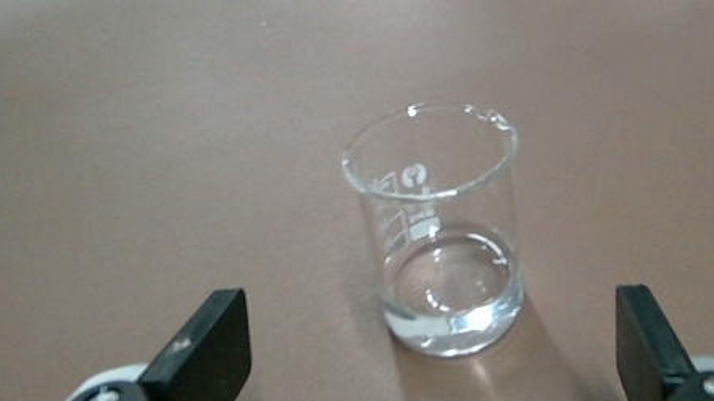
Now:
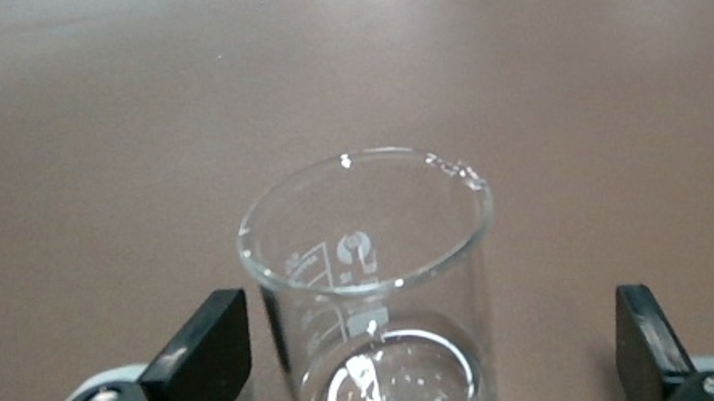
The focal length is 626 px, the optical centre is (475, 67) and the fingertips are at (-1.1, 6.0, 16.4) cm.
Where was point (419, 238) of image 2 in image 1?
[462, 167]
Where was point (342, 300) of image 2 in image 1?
[411, 206]
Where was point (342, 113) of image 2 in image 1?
[372, 74]
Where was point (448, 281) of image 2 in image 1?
[489, 197]
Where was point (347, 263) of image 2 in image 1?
[409, 187]
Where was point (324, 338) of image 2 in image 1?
[395, 241]
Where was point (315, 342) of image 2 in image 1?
[389, 243]
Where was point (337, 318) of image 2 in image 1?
[403, 226]
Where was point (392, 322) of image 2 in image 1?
[443, 230]
